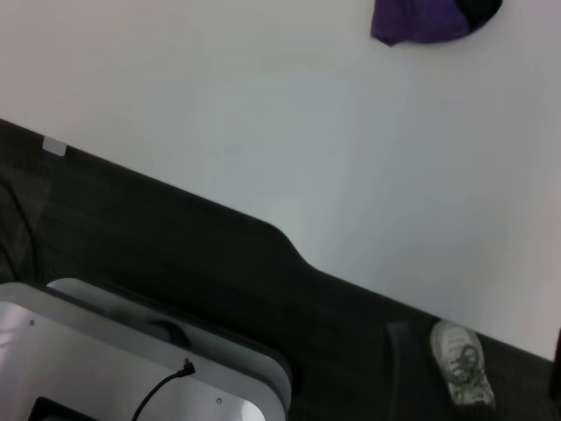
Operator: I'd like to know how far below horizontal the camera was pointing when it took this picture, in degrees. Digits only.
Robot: 85
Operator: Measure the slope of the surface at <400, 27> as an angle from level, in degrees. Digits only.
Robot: 2
